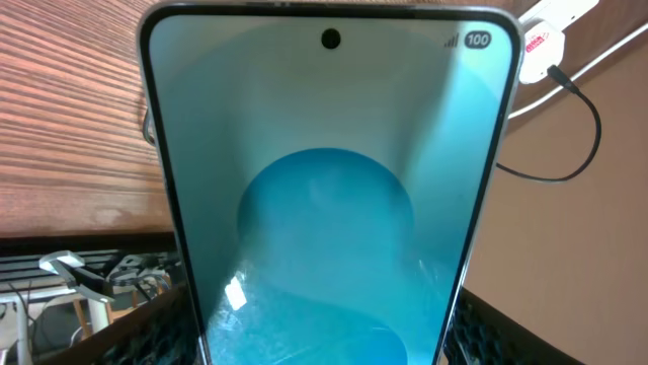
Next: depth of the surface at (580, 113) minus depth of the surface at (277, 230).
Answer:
Roughly 57.1cm.
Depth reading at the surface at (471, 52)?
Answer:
The depth is 5.8cm.
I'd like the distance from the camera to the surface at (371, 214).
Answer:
That's 7.3cm.
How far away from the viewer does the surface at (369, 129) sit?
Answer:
It's roughly 6.5cm from the lens.
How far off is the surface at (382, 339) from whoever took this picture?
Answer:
The depth is 8.8cm.
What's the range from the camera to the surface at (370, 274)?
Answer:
Approximately 8.0cm.
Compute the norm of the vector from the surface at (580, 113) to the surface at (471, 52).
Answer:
My estimate is 76.9cm.
